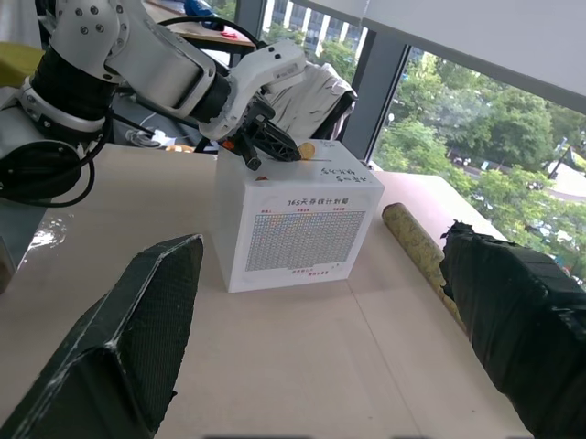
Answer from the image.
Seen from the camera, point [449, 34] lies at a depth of 0.797 m.
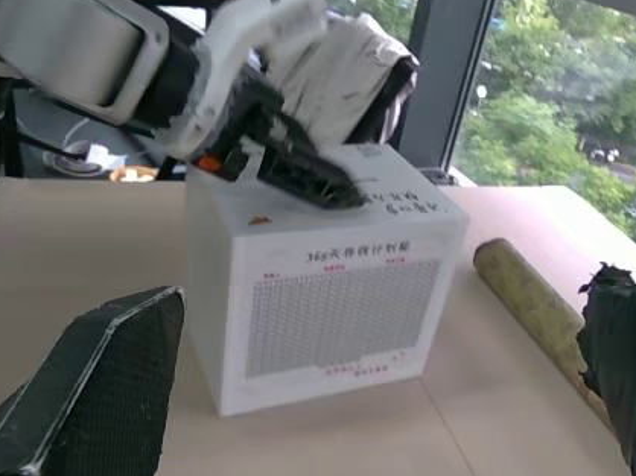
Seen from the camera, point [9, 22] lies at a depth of 0.262 m.
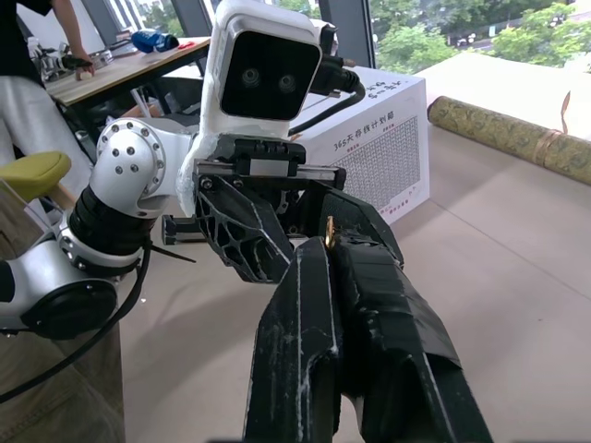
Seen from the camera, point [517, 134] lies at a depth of 0.448 m.
